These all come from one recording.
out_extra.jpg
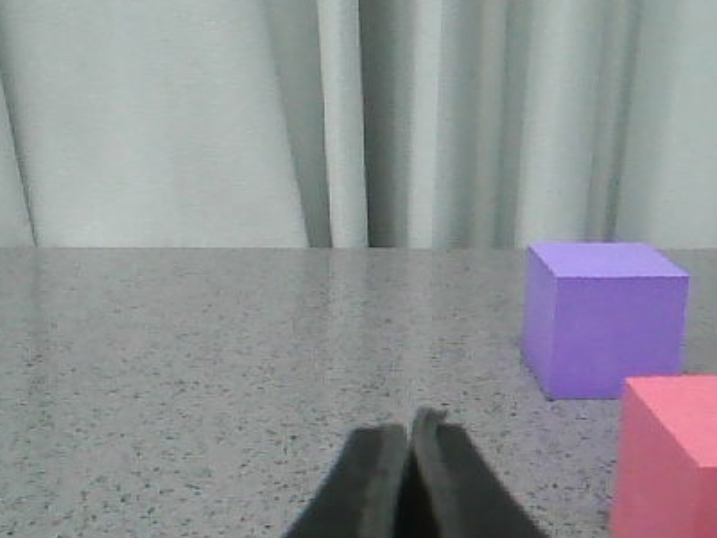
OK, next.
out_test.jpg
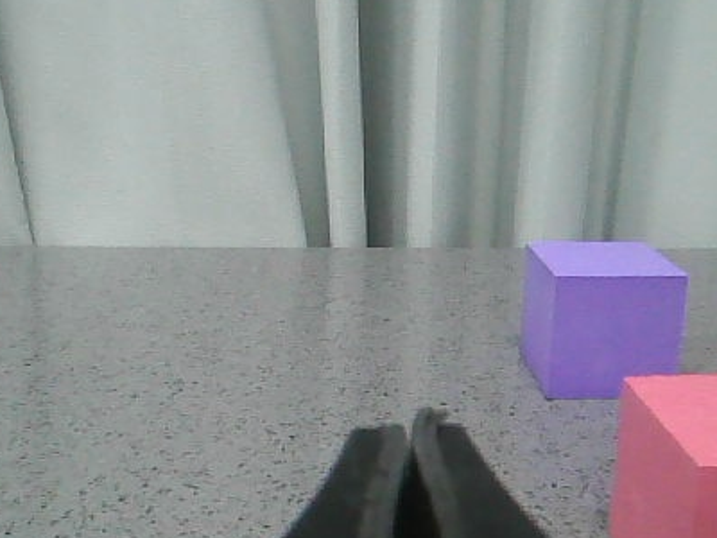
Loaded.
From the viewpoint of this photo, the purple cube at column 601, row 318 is 0.398 m away.
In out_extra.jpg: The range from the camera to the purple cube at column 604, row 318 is 0.397 m.
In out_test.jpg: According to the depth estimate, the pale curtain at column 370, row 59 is 0.647 m from the camera.
